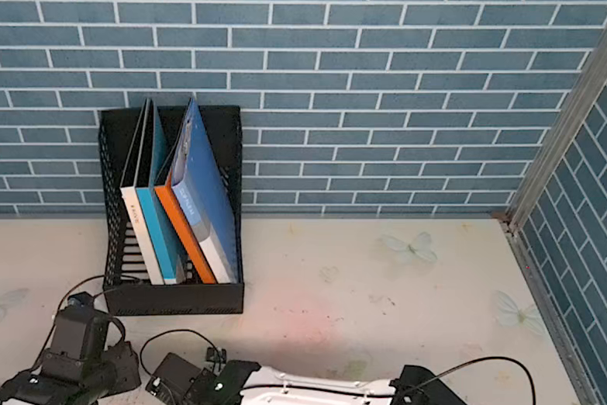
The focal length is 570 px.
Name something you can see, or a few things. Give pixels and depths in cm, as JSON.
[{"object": "teal book", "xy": [159, 219], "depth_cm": 89.8}, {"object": "black mesh file holder", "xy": [125, 285], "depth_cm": 112.4}, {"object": "blue folder", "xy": [199, 194], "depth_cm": 90.3}, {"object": "orange book", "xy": [205, 277], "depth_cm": 101.3}, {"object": "white book", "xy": [133, 201], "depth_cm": 86.2}]
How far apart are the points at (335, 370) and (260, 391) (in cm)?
40.0
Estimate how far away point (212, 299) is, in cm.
103.8
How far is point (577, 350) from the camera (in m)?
1.08
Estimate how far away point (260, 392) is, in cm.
63.5
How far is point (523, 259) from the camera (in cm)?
123.8
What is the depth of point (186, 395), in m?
0.71
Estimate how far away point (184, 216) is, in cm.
89.8
